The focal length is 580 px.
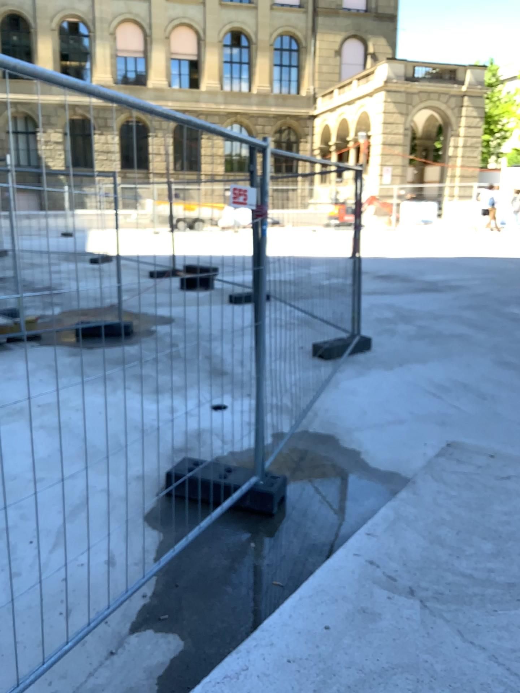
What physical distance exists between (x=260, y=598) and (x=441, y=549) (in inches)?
34.1

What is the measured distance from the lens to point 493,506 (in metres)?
3.14

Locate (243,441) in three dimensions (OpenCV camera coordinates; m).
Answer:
(-0.12, 0.68, 4.08)

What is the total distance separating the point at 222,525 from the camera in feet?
10.1

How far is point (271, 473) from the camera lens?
3.56 m

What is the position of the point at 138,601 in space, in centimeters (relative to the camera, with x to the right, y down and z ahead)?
(-53, 111, 253)

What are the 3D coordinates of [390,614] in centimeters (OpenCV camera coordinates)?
(49, 103, 223)

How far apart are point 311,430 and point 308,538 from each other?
4.76 feet

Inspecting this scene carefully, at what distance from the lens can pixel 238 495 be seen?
323 cm

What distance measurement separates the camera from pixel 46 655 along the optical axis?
7.32 ft

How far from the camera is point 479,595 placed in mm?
2367

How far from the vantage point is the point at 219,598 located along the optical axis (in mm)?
2525

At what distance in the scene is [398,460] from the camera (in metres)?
3.84

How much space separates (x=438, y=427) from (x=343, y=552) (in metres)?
1.97

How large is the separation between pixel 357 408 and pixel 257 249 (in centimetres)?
219

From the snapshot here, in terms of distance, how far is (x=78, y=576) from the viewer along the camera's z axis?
260cm
